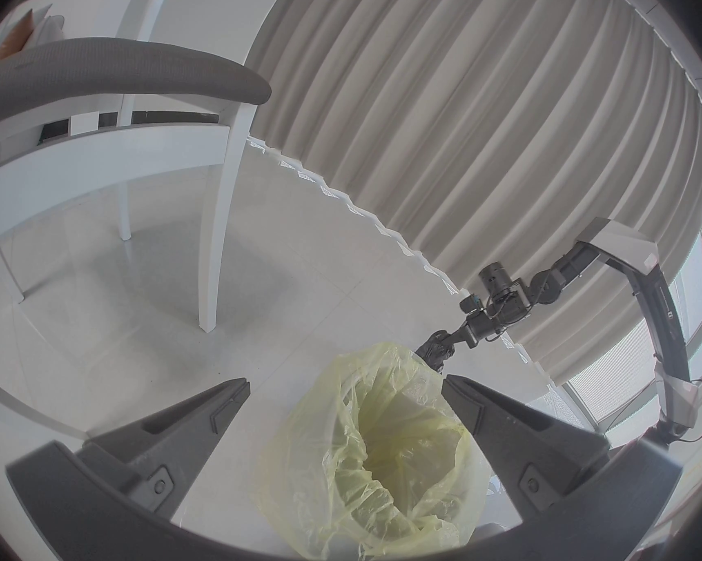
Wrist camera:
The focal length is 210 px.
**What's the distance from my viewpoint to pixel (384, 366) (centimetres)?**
Pixel (384, 366) sits about 25.8 centimetres away.

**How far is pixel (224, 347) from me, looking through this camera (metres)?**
It's about 0.389 metres away.

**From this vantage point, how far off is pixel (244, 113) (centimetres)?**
15.7 centimetres, roughly.

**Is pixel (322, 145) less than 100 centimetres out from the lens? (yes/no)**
no

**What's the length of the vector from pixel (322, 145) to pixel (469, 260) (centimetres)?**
It comes to 116.6 centimetres.

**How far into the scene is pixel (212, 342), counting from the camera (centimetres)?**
Roughly 38.2 centimetres from the viewpoint.

